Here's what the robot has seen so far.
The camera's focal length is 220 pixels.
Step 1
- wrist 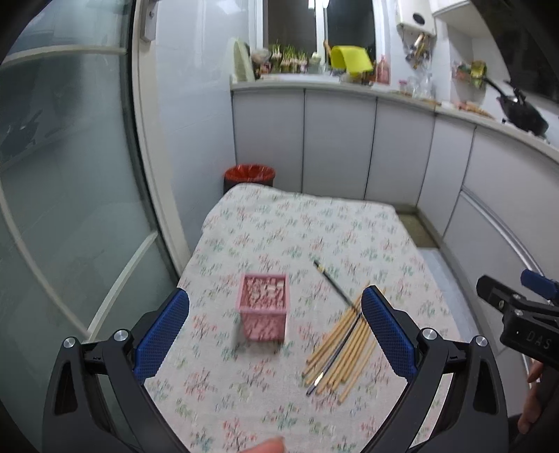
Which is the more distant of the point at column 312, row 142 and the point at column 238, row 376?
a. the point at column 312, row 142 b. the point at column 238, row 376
a
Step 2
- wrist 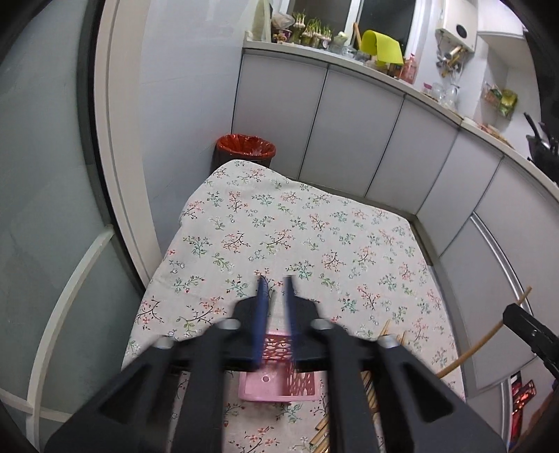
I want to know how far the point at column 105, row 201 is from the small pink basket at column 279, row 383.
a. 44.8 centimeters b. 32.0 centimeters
b
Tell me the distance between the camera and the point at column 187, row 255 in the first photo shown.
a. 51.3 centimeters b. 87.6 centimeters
a
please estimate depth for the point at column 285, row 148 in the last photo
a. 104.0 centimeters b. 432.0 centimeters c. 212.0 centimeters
a
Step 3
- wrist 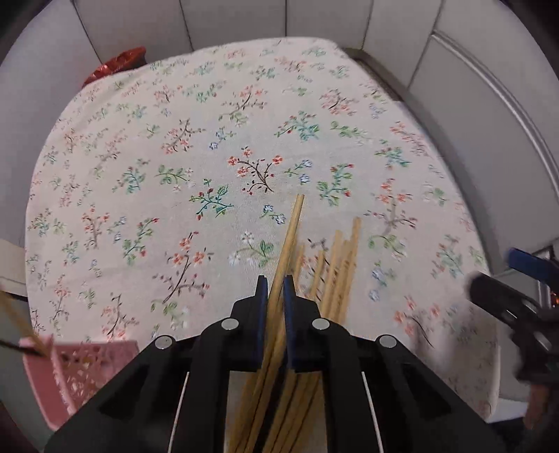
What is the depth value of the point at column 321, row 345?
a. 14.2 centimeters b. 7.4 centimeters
b
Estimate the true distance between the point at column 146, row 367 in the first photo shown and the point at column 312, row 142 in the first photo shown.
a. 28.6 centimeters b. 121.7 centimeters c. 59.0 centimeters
b
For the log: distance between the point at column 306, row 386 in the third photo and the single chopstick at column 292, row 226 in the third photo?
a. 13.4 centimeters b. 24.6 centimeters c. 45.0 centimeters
a
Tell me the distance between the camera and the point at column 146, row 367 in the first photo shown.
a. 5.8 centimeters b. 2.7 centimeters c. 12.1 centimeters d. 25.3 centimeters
a
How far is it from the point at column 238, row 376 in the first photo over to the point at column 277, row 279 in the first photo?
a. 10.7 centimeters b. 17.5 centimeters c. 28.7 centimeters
b
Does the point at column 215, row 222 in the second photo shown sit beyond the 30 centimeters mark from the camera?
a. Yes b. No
a
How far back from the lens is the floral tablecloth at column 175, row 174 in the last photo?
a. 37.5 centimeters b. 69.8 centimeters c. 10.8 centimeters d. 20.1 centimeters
d
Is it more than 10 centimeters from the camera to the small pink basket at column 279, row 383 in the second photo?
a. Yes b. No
a
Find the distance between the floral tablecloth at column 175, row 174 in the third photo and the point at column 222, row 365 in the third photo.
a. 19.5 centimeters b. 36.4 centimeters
a
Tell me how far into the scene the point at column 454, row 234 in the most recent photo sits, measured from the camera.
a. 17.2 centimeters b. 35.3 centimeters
a
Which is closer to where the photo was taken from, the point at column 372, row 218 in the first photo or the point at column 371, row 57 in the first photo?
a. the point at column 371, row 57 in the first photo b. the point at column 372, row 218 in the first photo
b
